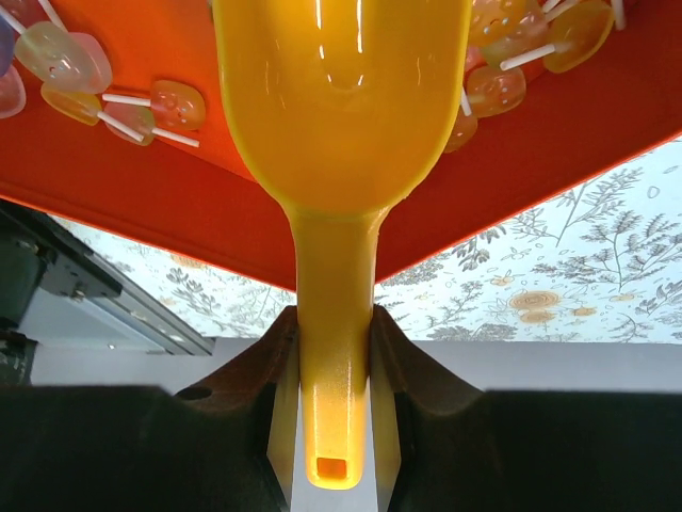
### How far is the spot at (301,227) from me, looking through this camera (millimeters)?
112

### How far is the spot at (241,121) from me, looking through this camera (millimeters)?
101

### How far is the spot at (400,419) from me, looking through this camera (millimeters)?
67

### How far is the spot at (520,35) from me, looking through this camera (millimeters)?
140

